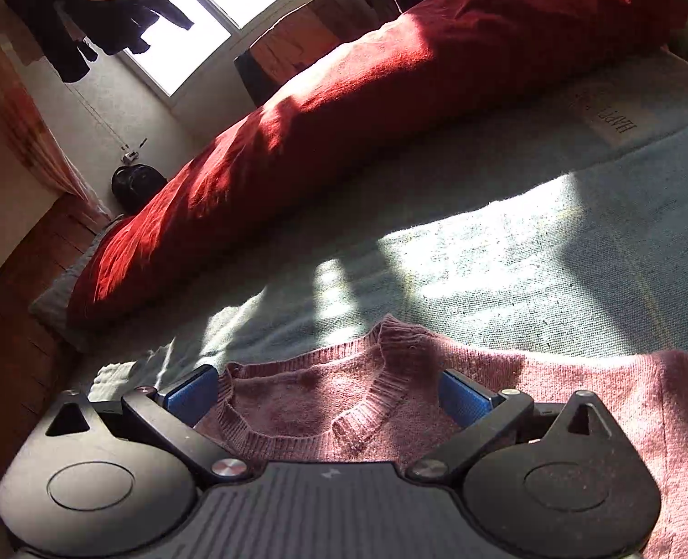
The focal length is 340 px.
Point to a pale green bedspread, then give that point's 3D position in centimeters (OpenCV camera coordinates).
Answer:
(524,251), at (12.4, -2.0, 21.0)

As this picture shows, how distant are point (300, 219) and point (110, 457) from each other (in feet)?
1.41

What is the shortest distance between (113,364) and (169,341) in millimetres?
304

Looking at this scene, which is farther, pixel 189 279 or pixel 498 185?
pixel 189 279

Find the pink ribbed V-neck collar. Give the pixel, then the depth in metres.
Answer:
[364, 406], 0.187 metres

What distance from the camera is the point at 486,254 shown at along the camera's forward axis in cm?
22.9

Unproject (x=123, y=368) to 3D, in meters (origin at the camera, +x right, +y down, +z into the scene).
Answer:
(-0.465, 0.186, 0.594)

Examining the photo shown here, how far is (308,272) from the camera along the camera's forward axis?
0.36 m

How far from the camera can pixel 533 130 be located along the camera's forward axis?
28.5cm

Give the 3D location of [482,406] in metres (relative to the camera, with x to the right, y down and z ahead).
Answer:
(0.044, 0.039, 0.095)

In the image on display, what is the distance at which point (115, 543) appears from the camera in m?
0.03

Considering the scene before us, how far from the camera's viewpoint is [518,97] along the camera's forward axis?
0.33m

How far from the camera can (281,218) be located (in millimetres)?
499

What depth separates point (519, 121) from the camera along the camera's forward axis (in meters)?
0.31

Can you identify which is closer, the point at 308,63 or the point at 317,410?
the point at 317,410

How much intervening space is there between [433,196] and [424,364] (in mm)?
184

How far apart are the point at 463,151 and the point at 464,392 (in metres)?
0.30

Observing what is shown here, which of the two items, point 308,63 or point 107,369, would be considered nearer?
point 107,369

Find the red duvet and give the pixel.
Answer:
(341, 128)

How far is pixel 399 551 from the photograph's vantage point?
36 mm
